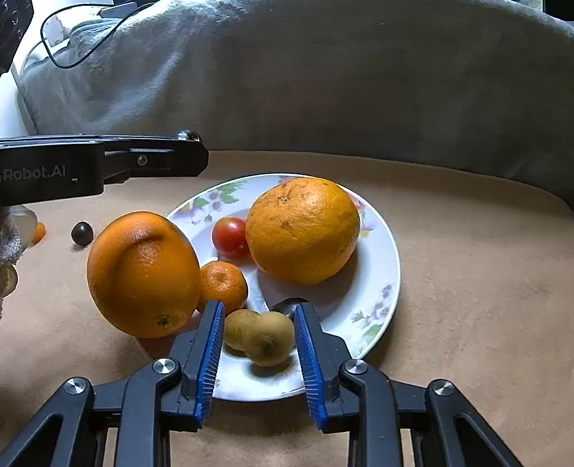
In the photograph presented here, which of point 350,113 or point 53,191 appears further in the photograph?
point 350,113

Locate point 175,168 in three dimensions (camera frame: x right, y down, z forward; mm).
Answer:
(-55, -33, 138)

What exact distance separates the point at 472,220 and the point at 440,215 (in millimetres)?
31

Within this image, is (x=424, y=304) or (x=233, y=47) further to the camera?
(x=233, y=47)

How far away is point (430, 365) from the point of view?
0.150m

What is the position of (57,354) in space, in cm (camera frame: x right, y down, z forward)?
(-18.0, 9.9, 17.0)

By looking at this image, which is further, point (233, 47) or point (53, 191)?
point (233, 47)

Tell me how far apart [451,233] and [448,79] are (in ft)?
0.420

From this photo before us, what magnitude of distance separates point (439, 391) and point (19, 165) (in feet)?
0.446

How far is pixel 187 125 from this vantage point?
287 millimetres

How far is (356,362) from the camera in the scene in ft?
0.263

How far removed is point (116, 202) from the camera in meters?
0.304

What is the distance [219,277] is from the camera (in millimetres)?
175

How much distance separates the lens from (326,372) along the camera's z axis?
77mm

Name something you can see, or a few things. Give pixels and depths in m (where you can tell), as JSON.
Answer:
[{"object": "kumquat", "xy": [38, 233]}, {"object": "flowered white plate", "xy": [375, 278], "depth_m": 0.175}, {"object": "mandarin", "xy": [223, 287], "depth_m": 0.172}, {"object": "red tomato", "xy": [230, 237], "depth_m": 0.211}]

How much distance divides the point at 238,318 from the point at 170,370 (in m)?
0.090

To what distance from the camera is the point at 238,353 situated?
162mm

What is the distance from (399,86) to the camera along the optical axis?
21.8 centimetres
